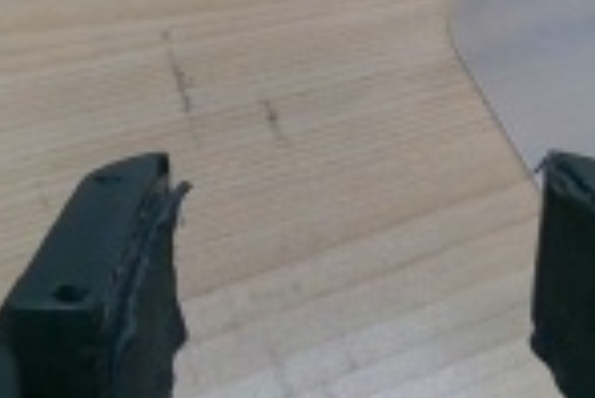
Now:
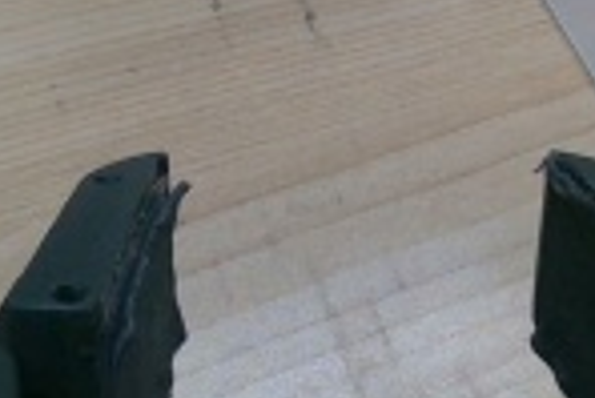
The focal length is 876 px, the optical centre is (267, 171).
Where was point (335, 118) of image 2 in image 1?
[295, 211]
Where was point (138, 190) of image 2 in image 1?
on the gripper
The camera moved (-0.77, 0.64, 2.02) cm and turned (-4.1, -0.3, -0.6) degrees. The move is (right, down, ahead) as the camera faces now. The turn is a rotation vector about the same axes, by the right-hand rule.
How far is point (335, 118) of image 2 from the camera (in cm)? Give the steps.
Match in image 1: (295, 211)
Lens distortion: small
Without the rotation = (295, 211) rotated by (4.1, 0.3, 0.6) degrees = (299, 149)
Shift in x = 299 - 335 = -36 px
Pixels from centre = 299 - 267 = 32 px
Depth = (focal length * move right - pixels from centre * move ahead) / shift = (876 * (-0.77) - 32 * 2.02) / (-36) = (-674.52 - 64.64) / (-36) = -739.16 / (-36) = 20.5 cm
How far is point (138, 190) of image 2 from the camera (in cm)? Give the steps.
Match in image 1: it moves with the camera, so can't triangulate
Depth ~ 9.2 cm
